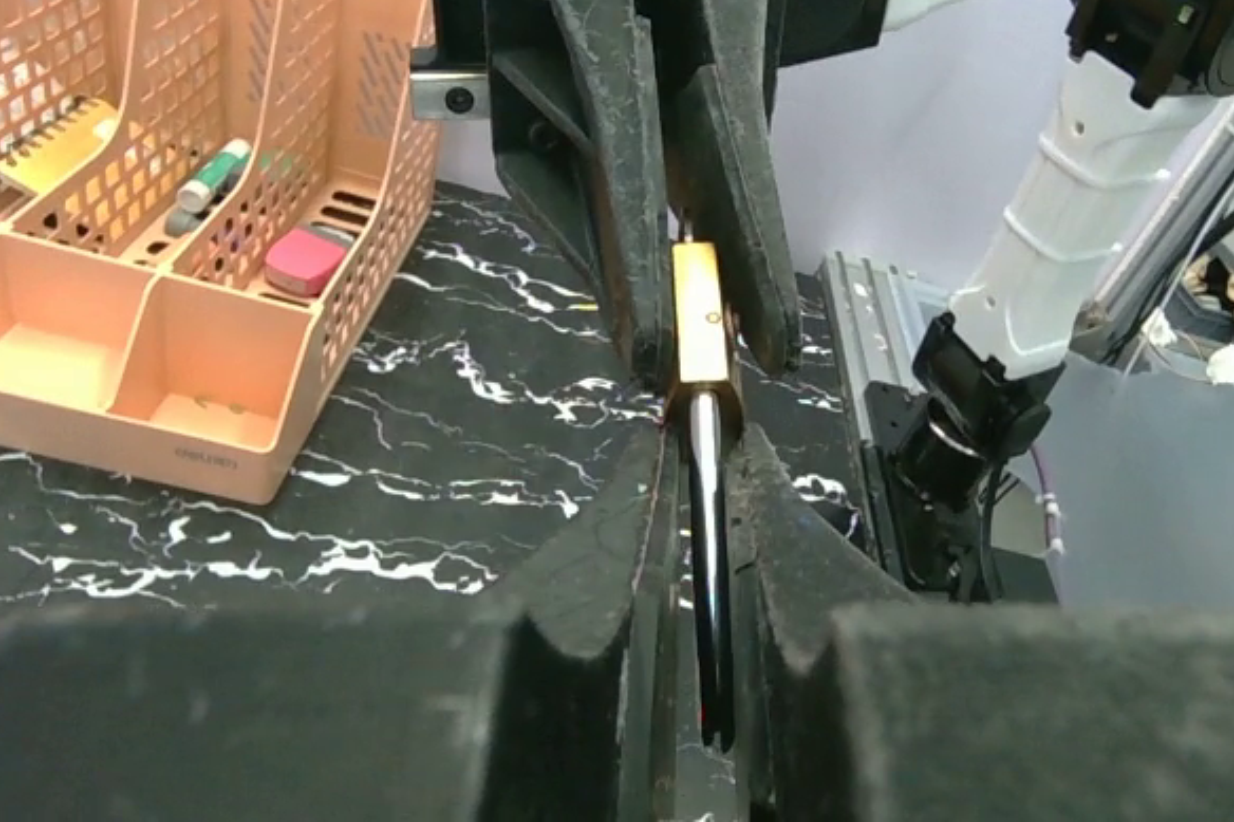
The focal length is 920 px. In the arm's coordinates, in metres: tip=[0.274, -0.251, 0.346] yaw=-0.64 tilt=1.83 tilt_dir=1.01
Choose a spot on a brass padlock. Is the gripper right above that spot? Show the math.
Brass padlock: at (698, 315)
Going straight down, the gripper lands at: (699, 432)
Offset right in the picture ≈ -0.007 m
Offset up in the picture ≈ -0.001 m
Picture right, in the arm's axes = (cos(yaw), sin(yaw)) = (cos(-0.64), sin(-0.64)) = (0.802, -0.597)
Picture up, in the arm's axes = (-sin(yaw), cos(yaw)) = (0.597, 0.802)
Move = offset right × picture right + offset up × picture up = -0.007 × (0.802, -0.597) + (-0.001) × (0.597, 0.802) = (-0.006, 0.003) m
Goal = tip + move = (0.274, -0.251) + (-0.006, 0.003) = (0.268, -0.248) m
Distance to move = √((-0.006)² + 0.003²) = 0.007 m
Lined up (within 0.02 m)? 0.007 < 0.02, so yes
